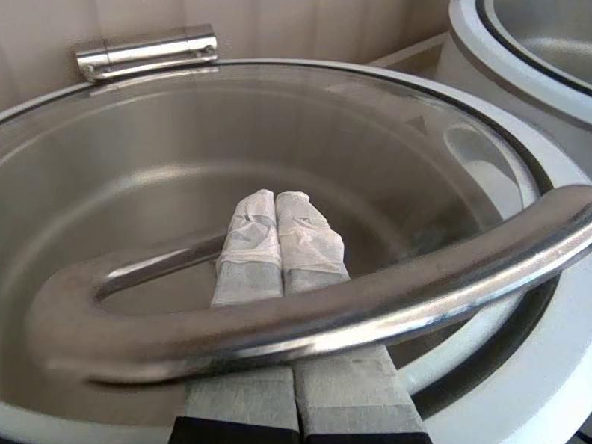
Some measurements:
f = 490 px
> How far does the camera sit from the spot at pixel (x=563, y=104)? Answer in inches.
It's roughly 14.3 inches from the lens.
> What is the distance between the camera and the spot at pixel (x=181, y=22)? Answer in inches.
Estimated at 16.9 inches.
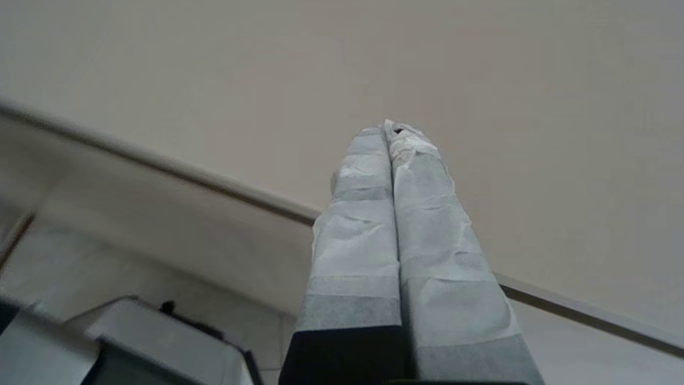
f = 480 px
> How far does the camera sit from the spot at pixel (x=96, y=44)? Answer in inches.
It's roughly 9.3 inches from the lens.
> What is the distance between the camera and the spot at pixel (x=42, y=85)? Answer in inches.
Estimated at 9.1 inches.
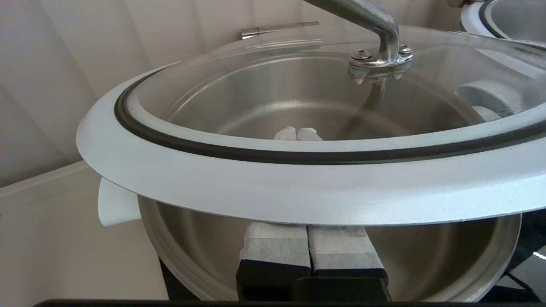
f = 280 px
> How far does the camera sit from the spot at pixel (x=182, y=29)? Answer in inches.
It's roughly 14.6 inches from the lens.
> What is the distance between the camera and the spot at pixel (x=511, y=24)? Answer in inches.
Estimated at 18.1 inches.
